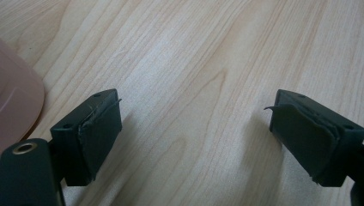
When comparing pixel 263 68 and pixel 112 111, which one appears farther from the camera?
pixel 263 68

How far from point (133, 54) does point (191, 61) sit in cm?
3.8

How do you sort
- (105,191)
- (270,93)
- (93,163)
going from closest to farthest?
(93,163)
(105,191)
(270,93)

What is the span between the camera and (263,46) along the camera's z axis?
0.408 ft

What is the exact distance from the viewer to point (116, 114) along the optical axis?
3.43 inches

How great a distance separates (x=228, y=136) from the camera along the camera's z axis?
99 mm

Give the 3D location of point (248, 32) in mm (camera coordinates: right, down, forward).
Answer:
(46, -50, 130)

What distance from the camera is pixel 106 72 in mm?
115

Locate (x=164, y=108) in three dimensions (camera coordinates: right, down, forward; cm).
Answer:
(-1.0, 0.3, 10.5)

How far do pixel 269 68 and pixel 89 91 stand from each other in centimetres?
11.1

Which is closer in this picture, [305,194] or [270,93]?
[305,194]

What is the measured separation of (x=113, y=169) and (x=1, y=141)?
0.053 metres

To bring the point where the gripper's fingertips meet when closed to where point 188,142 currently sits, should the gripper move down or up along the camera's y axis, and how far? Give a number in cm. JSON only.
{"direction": "down", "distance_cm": 1.8}

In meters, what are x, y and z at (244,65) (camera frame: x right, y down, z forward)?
(0.039, -0.024, 0.118)

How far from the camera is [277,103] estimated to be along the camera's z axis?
88mm

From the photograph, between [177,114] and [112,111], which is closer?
[112,111]

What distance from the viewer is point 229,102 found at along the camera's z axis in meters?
0.107

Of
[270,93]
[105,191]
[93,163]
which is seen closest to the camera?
[93,163]

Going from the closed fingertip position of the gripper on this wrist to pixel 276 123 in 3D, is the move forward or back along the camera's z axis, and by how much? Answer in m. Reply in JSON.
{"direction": "back", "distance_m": 0.023}

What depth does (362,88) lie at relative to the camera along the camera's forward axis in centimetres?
11.2

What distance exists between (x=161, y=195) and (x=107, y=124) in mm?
42

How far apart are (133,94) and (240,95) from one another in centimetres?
6.2

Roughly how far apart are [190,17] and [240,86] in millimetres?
64

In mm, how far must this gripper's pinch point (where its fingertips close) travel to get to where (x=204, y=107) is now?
6

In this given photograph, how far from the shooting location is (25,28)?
5.12 inches

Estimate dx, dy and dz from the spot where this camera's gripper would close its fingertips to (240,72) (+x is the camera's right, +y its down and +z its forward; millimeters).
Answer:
(27, -21, 4)

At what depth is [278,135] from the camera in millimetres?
90
